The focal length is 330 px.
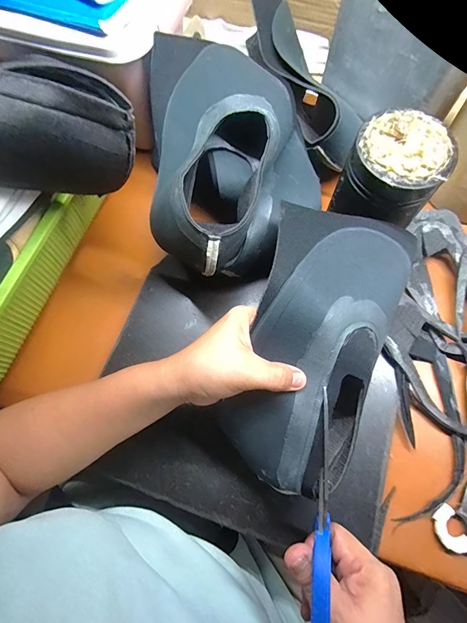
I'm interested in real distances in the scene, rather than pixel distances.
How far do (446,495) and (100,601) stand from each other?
1.070 feet

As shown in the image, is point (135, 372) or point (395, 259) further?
point (395, 259)

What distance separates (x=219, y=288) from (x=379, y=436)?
23.5cm

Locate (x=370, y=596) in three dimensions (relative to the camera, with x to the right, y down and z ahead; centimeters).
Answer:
(9.6, 20.0, 23.4)

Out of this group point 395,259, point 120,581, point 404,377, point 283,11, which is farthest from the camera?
point 283,11

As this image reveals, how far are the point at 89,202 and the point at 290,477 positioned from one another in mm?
378

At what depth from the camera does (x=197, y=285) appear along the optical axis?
397 mm

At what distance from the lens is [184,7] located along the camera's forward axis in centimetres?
38.9

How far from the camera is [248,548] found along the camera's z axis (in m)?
0.414

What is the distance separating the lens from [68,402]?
29.3 centimetres

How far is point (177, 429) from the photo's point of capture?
346mm

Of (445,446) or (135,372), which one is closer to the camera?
(135,372)

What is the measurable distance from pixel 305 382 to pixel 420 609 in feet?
1.690

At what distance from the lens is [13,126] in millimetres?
247

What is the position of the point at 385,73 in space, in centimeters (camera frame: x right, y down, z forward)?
(17.3, -27.0, 37.8)

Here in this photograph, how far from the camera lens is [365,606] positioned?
23.0 cm

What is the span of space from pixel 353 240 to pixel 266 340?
134mm

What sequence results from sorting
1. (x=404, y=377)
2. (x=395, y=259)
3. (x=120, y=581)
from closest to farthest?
(x=120, y=581) < (x=395, y=259) < (x=404, y=377)

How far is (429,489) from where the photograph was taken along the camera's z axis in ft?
1.118

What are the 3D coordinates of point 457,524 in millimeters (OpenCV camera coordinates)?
(221, 210, 329)

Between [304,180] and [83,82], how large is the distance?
229 mm

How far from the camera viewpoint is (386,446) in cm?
34.0

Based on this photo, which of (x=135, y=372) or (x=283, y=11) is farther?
(x=283, y=11)
